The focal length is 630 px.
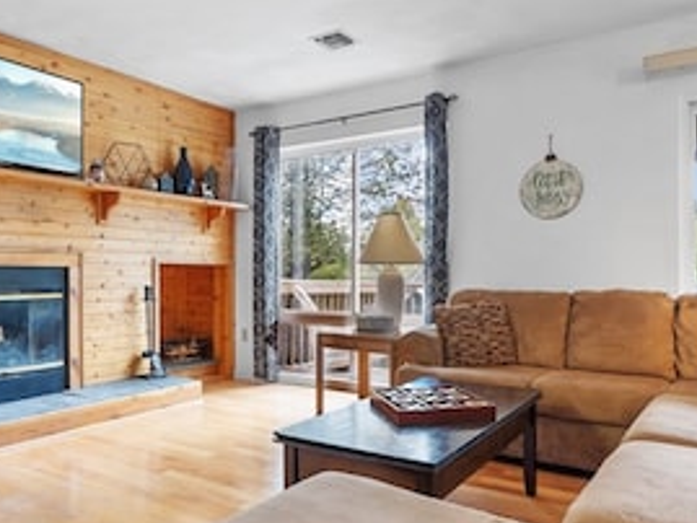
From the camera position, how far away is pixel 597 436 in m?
2.87

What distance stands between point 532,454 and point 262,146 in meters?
3.59

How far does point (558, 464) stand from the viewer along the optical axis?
2.99m

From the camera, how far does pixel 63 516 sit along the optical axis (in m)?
2.38

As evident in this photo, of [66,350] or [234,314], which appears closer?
[66,350]

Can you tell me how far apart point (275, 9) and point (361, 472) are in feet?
8.83

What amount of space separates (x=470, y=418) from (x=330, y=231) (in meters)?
3.37

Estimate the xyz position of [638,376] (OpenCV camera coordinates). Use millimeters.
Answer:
(1450, 590, 3147)

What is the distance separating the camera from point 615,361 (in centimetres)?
325

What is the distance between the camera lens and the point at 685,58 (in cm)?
362

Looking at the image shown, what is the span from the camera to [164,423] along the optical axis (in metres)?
3.90

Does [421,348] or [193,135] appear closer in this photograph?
[421,348]

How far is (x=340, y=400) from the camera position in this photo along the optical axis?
4563mm

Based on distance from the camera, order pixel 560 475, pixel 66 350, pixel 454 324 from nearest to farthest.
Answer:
pixel 560 475 → pixel 454 324 → pixel 66 350

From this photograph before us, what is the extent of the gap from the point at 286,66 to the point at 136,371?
2.53 m

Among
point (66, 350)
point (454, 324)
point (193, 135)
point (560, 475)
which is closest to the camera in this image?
point (560, 475)

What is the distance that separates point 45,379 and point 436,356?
256 cm

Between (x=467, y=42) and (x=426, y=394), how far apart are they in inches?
102

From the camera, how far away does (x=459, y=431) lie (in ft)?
6.81

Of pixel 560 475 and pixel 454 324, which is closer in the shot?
pixel 560 475

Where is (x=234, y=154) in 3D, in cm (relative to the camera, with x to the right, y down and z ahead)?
(-103, -95, 567)

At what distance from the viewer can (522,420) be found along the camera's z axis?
7.99ft

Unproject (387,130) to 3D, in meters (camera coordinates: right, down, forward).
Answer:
(0.29, -0.99, 4.89)
